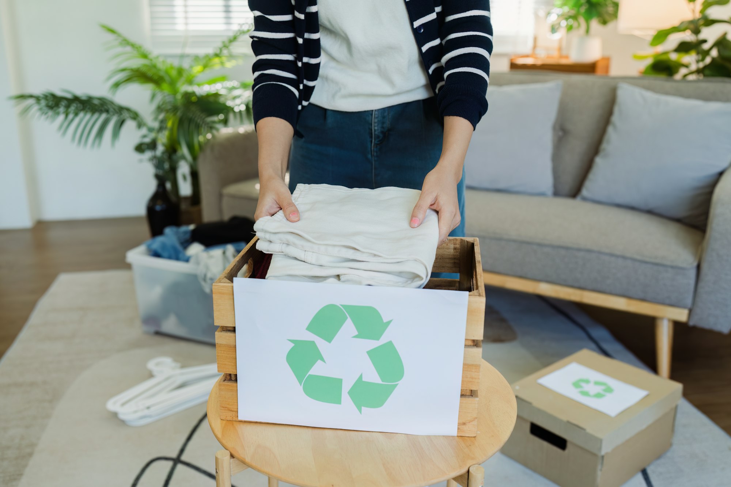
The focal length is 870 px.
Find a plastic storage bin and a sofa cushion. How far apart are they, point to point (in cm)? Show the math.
Plastic storage bin: pixel (171, 297), depth ≈ 248.2 cm
Sofa cushion: pixel (585, 246), depth ≈ 227.9 cm
Gap in the image plane ≈ 114.4 cm
Depth gap = 248.2 - 227.9 = 20.3 cm
Total distance = √(gap in the image plane² + depth gap²) = √(114.4² + 20.3²) = 116.2 cm
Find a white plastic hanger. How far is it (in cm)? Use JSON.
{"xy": [164, 392], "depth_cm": 215.0}
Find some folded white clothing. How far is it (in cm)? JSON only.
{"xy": [350, 237], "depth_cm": 130.1}
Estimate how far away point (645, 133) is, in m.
2.46
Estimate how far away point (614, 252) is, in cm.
224.4
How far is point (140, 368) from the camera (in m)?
2.36
